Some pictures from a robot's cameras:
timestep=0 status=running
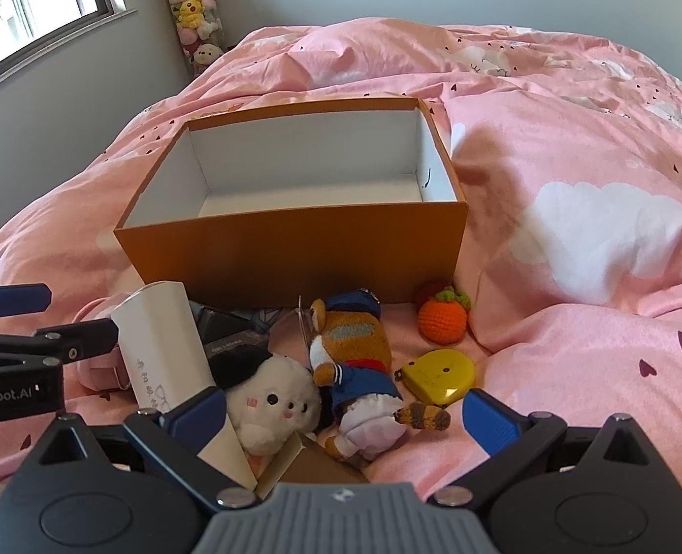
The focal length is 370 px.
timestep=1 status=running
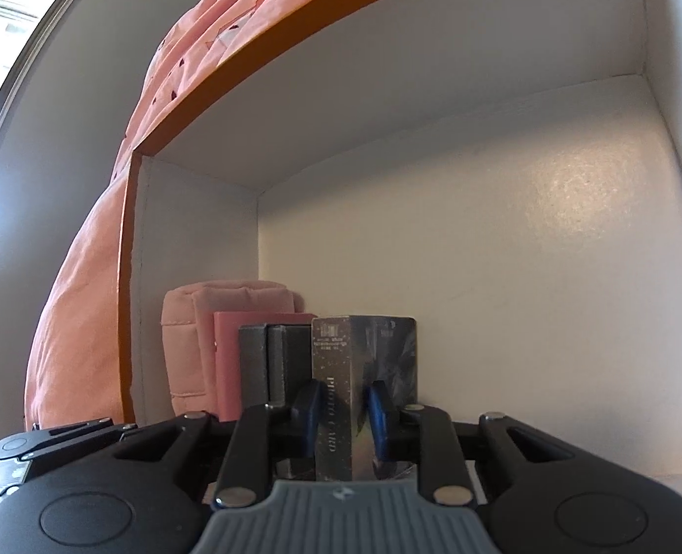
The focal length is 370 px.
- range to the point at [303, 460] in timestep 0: 8.6 inches
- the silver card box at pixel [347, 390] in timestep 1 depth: 5.4 inches
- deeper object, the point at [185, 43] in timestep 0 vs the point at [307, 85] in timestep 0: the point at [185, 43] in timestep 0
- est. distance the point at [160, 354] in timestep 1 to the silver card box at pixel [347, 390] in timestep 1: 5.1 inches
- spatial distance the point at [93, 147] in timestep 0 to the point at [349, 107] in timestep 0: 61.1 inches
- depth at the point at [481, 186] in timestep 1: 7.3 inches
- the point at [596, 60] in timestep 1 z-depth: 5.0 inches
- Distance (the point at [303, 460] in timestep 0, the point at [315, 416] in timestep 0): 1.6 inches
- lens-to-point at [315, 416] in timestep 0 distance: 10.0 inches
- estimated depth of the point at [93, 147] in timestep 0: 53.5 inches
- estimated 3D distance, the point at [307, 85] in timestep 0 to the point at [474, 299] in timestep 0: 24.9 inches
